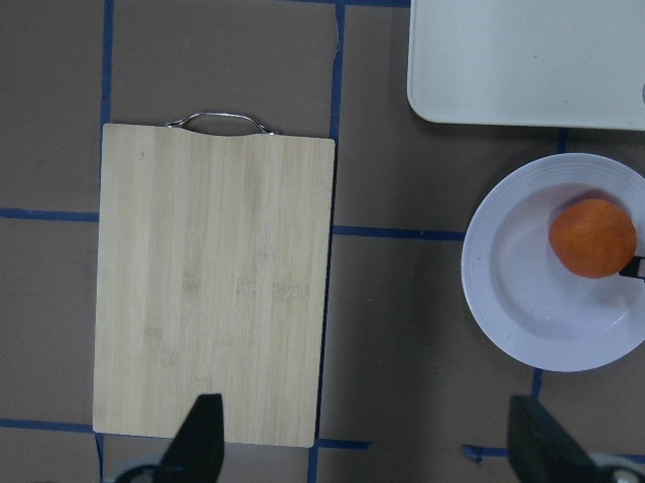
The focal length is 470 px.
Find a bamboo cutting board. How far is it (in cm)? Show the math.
Pixel: (214, 223)
Endpoints: (202, 392), (219, 136)
Size in pixels = sqrt((219 - 202)^2 + (392 - 136)^2) = 257 px
Real size: about 27.6 cm
Distance from the camera = focal length * real size / size in pixels = 470 * 27.6 / 257 = 50.5 cm
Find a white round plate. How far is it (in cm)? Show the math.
Pixel: (556, 319)
Endpoints: (553, 156), (553, 369)
Size in pixels = 369 - 156 = 213 px
Real size: about 21.9 cm
Distance from the camera = focal length * real size / size in pixels = 470 * 21.9 / 213 = 48.3 cm
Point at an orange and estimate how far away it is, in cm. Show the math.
Pixel: (592, 235)
Endpoints: (572, 205), (617, 272)
Size in pixels = sqrt((617 - 572)^2 + (272 - 205)^2) = 81 px
Real size: about 7.6 cm
Distance from the camera = focal length * real size / size in pixels = 470 * 7.6 / 81 = 44.1 cm
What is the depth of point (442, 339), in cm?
51.2
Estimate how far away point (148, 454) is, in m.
0.52
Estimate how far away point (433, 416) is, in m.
0.52
